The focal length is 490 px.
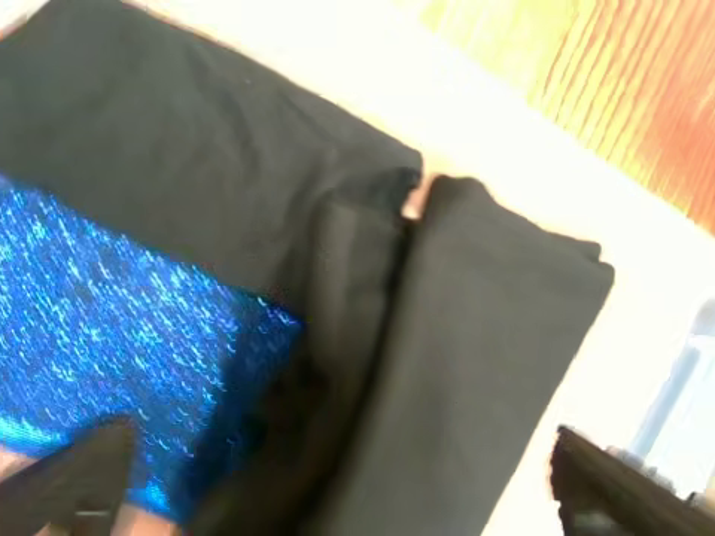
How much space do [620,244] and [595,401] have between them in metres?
0.107

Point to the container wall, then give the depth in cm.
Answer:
(694, 343), 34.2 cm

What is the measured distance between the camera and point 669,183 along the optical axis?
0.351 m

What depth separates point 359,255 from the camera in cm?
23.7

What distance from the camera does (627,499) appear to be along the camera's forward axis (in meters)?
0.070

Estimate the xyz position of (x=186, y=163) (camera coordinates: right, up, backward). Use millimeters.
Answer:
(-80, 49, -223)

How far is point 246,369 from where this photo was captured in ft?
0.775

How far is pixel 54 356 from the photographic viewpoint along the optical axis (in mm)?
213

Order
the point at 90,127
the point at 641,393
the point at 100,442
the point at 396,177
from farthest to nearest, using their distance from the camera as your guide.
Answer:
the point at 641,393, the point at 396,177, the point at 90,127, the point at 100,442

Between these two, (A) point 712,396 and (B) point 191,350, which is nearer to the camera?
(B) point 191,350

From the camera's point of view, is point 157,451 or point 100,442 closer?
point 100,442

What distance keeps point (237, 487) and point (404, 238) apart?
0.483 ft

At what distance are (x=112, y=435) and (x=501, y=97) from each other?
1.008ft

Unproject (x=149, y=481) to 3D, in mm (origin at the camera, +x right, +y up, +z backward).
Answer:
(-101, -104, -230)

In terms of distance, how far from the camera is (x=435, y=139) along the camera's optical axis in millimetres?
311

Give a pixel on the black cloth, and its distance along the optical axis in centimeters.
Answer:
(309, 224), 23.8 centimeters

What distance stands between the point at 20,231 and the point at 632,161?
373mm

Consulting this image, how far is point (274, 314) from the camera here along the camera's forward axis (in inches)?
9.35

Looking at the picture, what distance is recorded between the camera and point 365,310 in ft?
0.774
